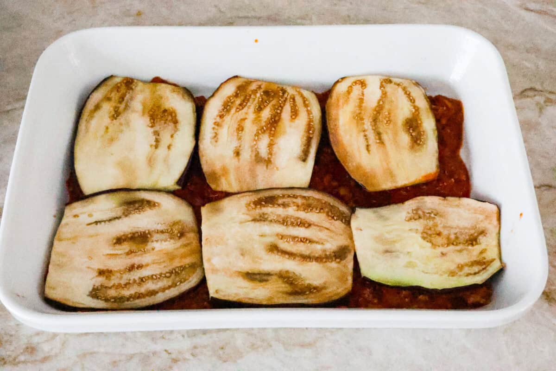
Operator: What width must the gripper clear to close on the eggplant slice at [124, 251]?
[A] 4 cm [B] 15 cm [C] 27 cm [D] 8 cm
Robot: D
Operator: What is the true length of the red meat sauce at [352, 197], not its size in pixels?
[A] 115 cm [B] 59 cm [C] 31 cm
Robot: C
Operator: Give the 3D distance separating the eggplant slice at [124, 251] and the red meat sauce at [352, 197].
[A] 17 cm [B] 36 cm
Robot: A
